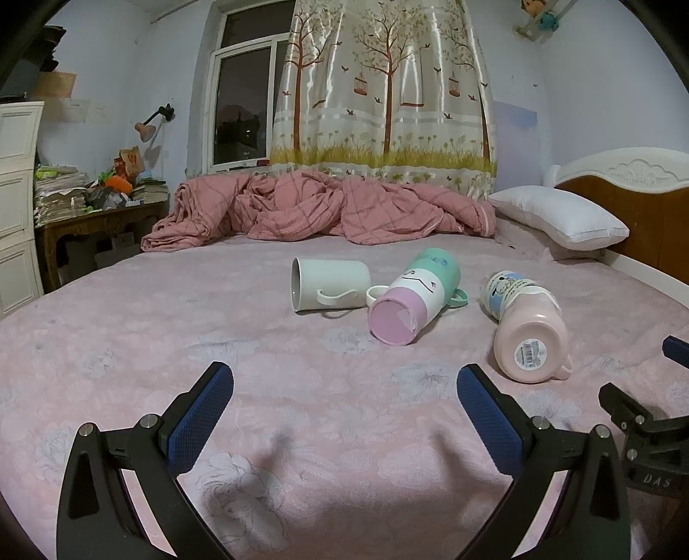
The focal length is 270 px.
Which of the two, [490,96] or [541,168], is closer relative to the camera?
[490,96]

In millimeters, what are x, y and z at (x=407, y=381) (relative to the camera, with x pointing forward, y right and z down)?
(238, 61, 90)

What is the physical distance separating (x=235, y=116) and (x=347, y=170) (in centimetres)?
94.2

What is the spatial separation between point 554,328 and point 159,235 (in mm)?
1219

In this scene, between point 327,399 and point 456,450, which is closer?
point 456,450

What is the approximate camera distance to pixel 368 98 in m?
1.147

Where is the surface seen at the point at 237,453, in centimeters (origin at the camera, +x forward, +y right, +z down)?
(14.5, -7.2, 11.4)

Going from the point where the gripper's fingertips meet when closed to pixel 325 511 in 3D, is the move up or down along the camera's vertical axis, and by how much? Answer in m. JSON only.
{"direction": "down", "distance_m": 0.091}

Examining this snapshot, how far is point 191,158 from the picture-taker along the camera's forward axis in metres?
1.386

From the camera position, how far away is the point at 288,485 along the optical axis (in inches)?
4.94

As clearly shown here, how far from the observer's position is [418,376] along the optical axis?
244mm

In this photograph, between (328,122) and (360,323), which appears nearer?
(360,323)

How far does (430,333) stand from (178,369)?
1.011 ft

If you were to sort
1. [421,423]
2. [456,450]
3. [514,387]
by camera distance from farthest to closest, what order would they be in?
1. [514,387]
2. [421,423]
3. [456,450]

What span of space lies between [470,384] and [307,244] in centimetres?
85.6

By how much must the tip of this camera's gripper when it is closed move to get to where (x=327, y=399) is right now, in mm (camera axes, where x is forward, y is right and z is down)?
(84, -14, 62)

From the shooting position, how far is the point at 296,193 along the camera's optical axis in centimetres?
102.7

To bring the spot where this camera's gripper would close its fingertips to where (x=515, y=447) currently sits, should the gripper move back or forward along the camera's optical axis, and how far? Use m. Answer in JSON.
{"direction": "back", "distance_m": 0.077}

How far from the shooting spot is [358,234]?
3.229ft

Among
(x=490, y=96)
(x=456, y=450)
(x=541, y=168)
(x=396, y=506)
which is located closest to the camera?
(x=396, y=506)

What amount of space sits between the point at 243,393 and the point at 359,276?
242mm

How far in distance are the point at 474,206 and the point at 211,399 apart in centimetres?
127.2

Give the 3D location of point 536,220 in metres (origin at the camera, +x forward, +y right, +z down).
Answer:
(0.795, 0.744, -0.258)

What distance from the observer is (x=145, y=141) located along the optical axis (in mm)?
1219

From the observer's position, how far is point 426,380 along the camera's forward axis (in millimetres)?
236

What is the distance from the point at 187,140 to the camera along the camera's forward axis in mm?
1299

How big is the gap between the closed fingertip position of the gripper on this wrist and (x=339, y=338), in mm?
191
